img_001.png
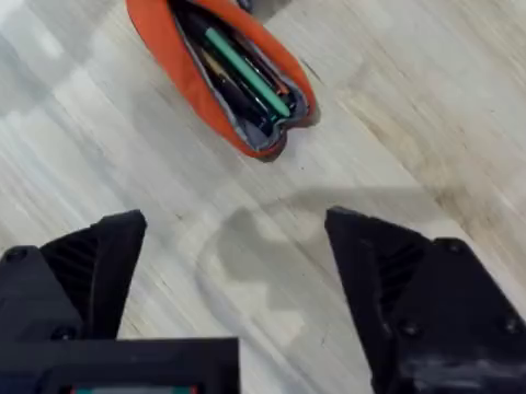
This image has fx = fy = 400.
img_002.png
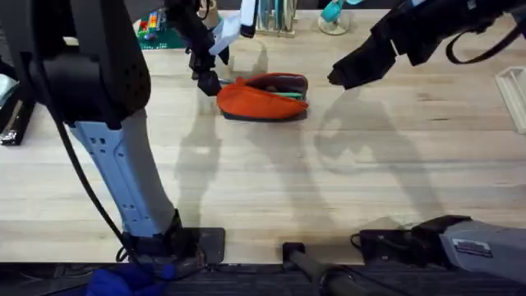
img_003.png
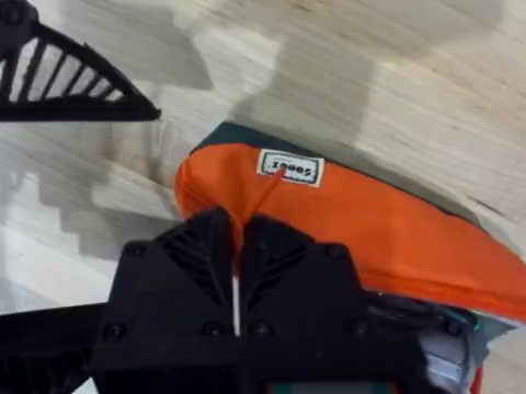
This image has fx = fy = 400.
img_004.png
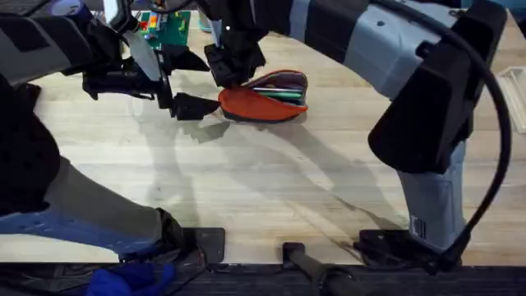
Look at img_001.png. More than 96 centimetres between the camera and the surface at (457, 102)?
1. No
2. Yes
1
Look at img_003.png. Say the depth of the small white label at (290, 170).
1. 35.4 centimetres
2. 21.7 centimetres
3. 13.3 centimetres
2
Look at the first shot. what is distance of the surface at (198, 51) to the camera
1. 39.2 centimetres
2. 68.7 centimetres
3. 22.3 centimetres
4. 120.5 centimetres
1
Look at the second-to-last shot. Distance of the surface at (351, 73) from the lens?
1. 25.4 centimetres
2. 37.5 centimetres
1
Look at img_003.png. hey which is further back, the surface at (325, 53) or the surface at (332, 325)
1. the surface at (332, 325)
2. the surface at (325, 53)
2
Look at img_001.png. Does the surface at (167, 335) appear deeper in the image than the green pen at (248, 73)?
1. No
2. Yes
2
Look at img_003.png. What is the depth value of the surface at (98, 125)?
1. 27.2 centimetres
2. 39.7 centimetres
1
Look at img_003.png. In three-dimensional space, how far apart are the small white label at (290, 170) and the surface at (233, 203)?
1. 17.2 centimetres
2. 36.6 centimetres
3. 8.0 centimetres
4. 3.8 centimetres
4
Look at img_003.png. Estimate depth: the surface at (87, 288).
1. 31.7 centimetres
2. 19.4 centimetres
1
